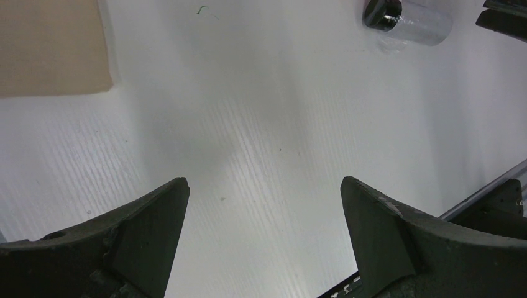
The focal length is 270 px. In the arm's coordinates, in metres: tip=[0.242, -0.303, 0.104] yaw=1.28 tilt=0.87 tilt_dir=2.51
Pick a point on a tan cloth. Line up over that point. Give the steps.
Tan cloth: at (53, 56)
Spot straight below the gripper: (225, 163)
Offset right in the image ≈ -0.114 m
Offset up in the image ≈ 0.078 m
Image right, in the arm's axes = (cos(yaw), sin(yaw)) = (cos(1.28), sin(1.28)) = (0.287, 0.958)
Image up, in the arm's axes = (-sin(yaw), cos(yaw)) = (-0.958, 0.287)
Move = offset right × image right + offset up × image up = -0.114 × (0.287, 0.958) + 0.078 × (-0.958, 0.287) = (-0.107, -0.087) m
New position = tip + move = (0.242, -0.303) + (-0.107, -0.087) = (0.135, -0.390) m
Distance to move = √((-0.107)² + (-0.087)²) = 0.138 m
Already lined up (within 0.02 m)? 0.138 ≥ 0.02, so no
